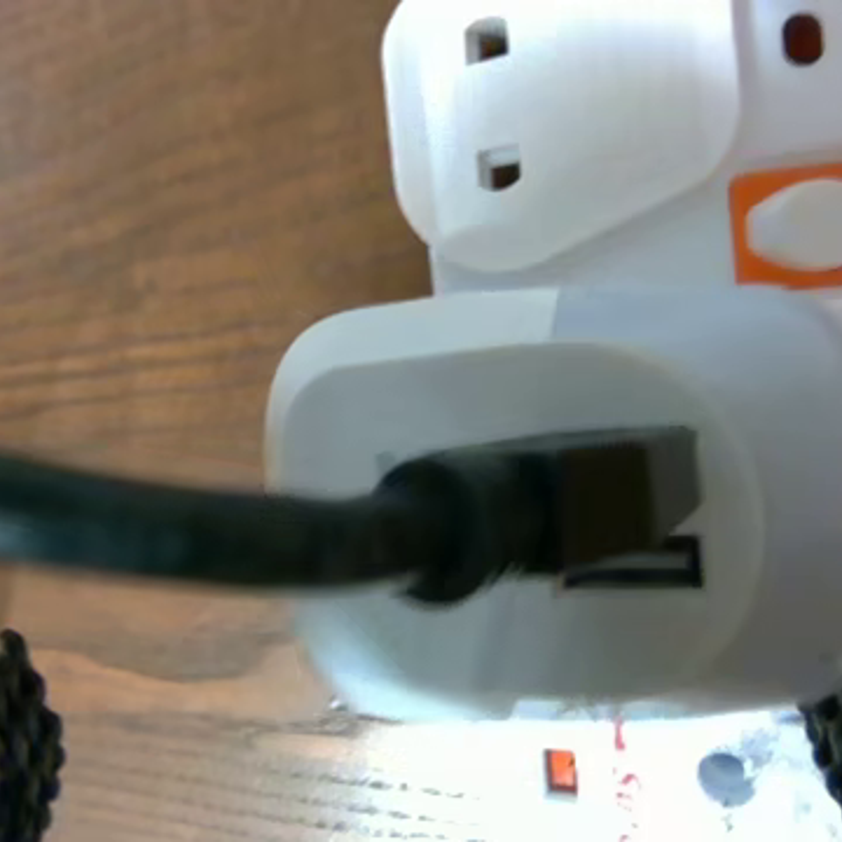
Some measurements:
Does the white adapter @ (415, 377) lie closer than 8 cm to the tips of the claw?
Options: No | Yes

Yes

